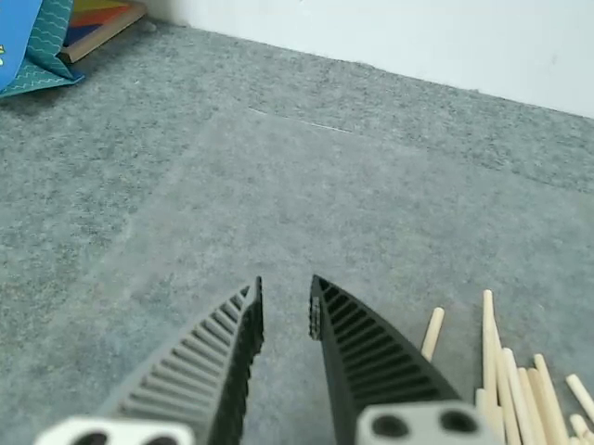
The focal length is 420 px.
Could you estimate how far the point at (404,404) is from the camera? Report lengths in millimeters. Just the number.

79

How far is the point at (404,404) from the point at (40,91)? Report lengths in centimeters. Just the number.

37.4

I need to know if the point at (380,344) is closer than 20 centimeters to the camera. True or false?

true

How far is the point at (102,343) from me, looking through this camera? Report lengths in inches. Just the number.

8.2

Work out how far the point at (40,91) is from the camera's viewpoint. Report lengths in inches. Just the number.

13.4

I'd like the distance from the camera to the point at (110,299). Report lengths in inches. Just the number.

8.8

